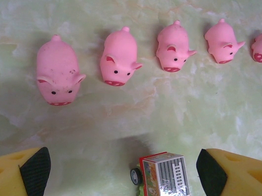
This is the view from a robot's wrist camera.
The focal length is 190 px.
What planar nudge makes the fingers point straight at the grey-topped toy located at (164, 176) in centimetres? Round it. Don't use digits.
Answer: Right: three centimetres; down: five centimetres
How far should the end effector advance along its axis to be level with the grey-topped toy located at (164, 176) in centimetres? Round it. Don't use digits.
Answer: Two centimetres
